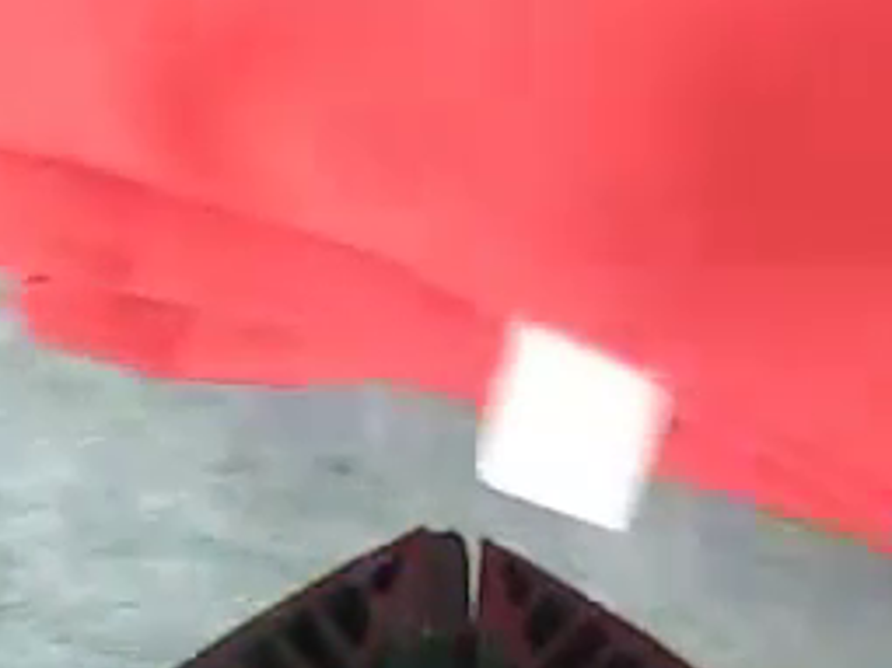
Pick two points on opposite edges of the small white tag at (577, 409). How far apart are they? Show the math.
Real span: about 1.8 cm
Endpoints: (544, 504), (597, 352)
Span in pixels = sqrt((597 - 544)^2 + (504 - 352)^2) = 161 px
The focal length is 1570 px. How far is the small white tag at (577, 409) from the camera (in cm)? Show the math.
Depth = focal length * real span / span in pixels = 1570 * 1.8 / 161 = 17.6 cm
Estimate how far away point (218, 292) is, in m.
0.173
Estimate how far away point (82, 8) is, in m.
0.156
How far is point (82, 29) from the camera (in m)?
0.156
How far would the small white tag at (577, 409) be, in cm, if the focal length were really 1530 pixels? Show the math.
Depth = focal length * real span / span in pixels = 1530 * 1.8 / 161 = 17.1 cm
